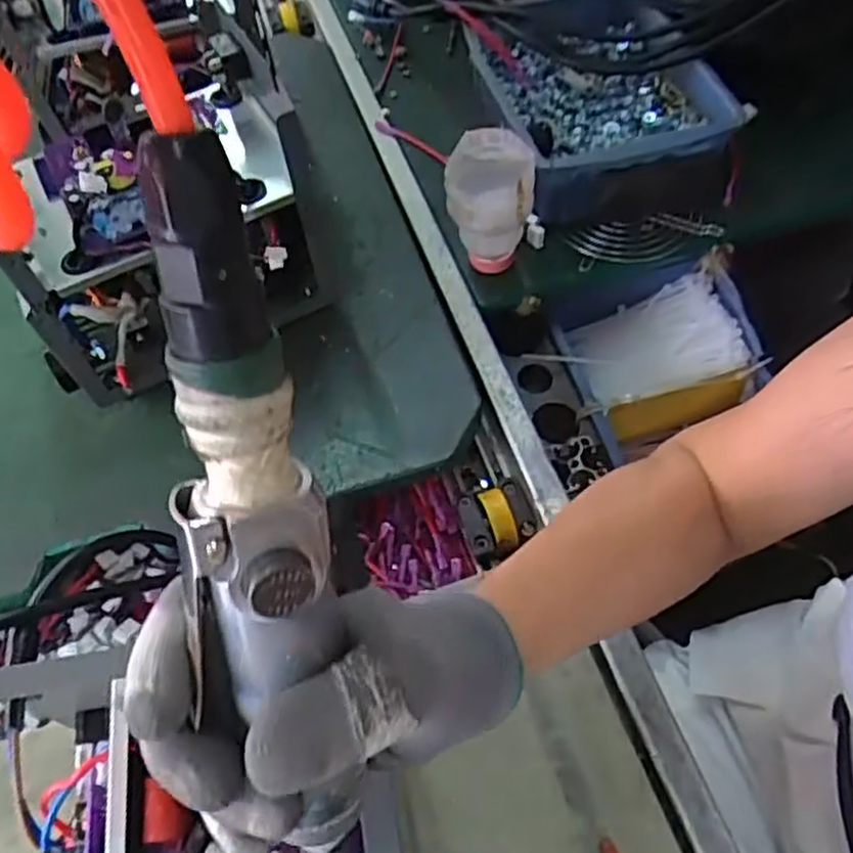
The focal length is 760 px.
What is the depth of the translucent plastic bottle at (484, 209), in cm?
61.1
